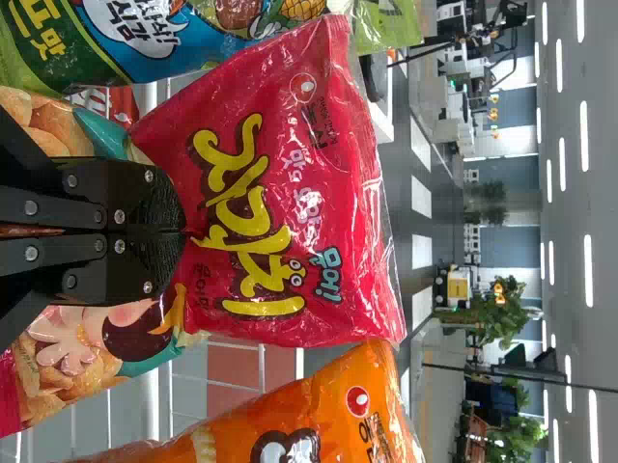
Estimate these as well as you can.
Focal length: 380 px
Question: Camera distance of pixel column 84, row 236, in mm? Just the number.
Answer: 114

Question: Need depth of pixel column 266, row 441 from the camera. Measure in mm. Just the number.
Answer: 195

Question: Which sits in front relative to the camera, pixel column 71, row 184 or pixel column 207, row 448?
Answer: pixel column 71, row 184

